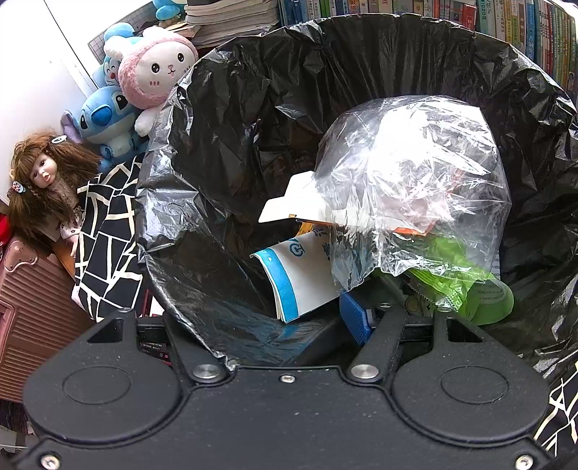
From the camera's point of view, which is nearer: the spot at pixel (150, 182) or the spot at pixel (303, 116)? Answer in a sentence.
The spot at pixel (150, 182) is closer.
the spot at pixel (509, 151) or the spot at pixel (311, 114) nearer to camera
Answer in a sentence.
The spot at pixel (509, 151) is closer.
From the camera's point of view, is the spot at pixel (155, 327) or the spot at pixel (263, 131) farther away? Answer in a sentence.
That would be the spot at pixel (263, 131).
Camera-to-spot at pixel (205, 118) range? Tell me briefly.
About 7.5 inches from the camera.
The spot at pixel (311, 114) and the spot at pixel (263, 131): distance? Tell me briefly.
Close to 1.9 inches.
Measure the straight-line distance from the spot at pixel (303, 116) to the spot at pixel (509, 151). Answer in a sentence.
The distance is about 7.3 inches.
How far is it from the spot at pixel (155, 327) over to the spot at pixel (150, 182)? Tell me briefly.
About 2.6 inches, straight-line.
